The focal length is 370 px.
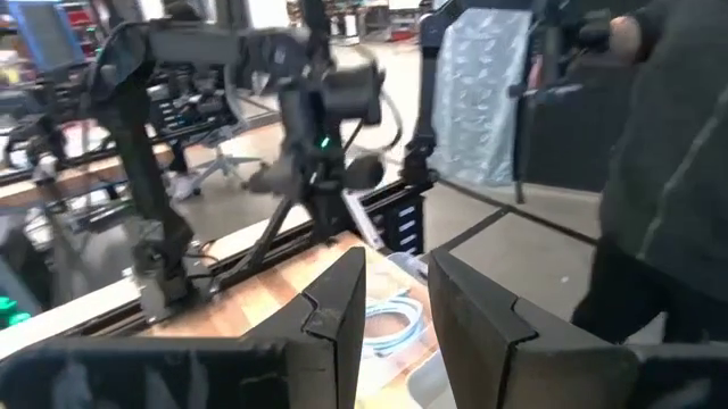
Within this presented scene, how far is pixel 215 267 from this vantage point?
2.480 ft

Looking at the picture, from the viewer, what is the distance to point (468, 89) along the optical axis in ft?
7.918

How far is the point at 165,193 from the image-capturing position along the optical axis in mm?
606

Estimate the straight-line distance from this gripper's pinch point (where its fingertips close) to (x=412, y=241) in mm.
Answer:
886

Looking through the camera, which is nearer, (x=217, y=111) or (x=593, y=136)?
(x=217, y=111)

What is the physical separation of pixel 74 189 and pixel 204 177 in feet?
5.713

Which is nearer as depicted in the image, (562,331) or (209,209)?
(562,331)

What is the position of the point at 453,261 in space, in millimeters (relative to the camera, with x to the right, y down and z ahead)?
(22, 14, 95)

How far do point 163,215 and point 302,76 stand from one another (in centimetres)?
35.1

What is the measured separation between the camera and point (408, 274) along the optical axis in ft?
2.304

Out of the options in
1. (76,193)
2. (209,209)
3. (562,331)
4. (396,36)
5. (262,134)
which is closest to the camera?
(562,331)

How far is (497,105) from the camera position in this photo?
2364 millimetres

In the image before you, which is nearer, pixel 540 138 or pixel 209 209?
pixel 540 138

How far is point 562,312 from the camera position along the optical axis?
1.603 metres

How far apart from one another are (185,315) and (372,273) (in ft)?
1.165

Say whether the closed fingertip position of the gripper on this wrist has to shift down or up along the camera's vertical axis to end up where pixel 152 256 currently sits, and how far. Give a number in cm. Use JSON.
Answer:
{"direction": "down", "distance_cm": 6.4}

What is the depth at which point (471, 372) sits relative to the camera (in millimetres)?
76

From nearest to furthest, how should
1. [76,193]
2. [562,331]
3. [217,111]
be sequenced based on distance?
[562,331] → [76,193] → [217,111]

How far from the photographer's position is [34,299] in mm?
1403

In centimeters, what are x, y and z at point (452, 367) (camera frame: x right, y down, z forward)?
(2.0, 3.8, 8.6)

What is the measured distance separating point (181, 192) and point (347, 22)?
12.658ft

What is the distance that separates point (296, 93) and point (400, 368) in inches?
15.95

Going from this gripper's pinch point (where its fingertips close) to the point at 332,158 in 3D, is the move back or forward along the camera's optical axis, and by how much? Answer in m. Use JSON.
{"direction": "forward", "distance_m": 0.371}

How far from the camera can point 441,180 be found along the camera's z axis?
2.860 m

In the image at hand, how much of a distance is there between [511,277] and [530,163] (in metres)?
1.020

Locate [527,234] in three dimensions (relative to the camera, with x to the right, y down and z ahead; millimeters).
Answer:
(934, 156, 2133)

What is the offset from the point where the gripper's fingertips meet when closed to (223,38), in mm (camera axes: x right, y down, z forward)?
(-182, -224, 332)
